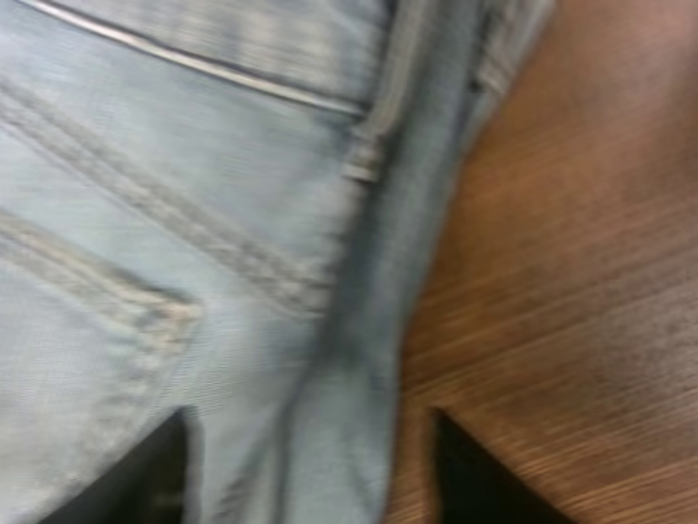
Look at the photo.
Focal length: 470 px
fingertips → the denim near column 150, row 172: 11.5 cm.
